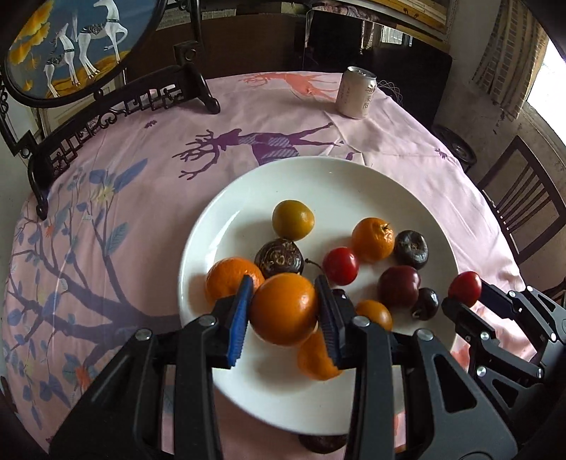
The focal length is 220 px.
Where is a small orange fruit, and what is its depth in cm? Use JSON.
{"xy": [283, 307], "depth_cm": 9.4}
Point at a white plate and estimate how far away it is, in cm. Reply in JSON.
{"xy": [342, 192], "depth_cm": 22.7}
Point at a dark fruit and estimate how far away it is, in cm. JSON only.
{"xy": [398, 285], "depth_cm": 15.0}
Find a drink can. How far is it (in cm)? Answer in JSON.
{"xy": [358, 83], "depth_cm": 29.5}
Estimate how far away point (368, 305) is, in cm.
14.4
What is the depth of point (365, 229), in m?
0.178
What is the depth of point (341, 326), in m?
0.076
